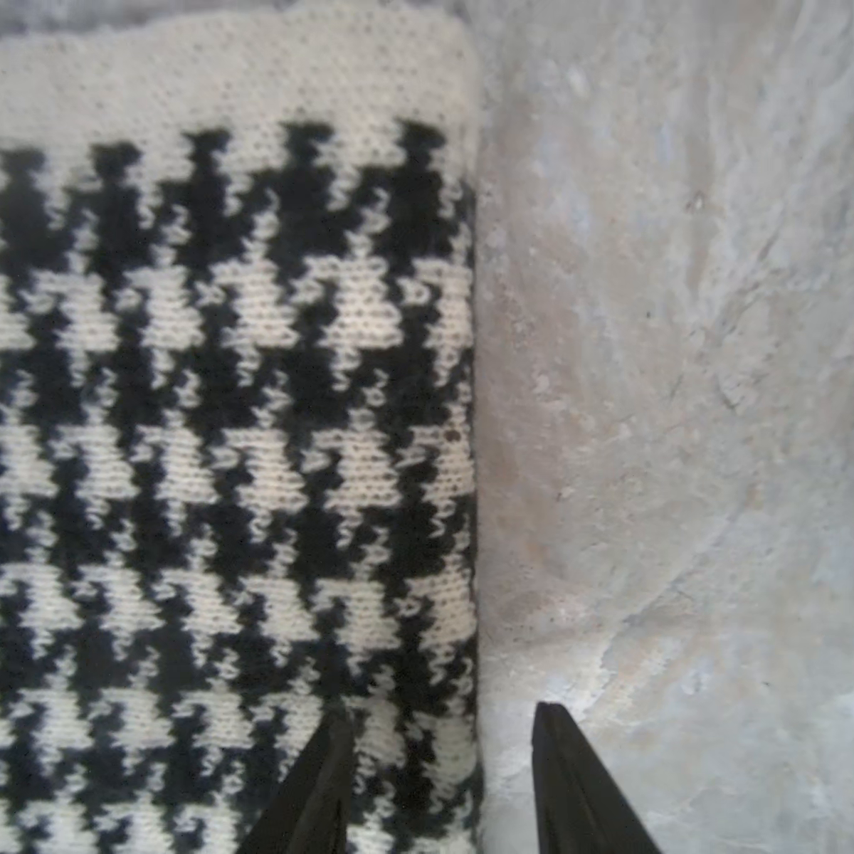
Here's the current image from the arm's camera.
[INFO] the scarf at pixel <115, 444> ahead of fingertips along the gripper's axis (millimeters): 29
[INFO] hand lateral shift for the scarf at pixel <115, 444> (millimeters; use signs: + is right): -73
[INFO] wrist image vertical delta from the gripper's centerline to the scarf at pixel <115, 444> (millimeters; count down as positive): -41
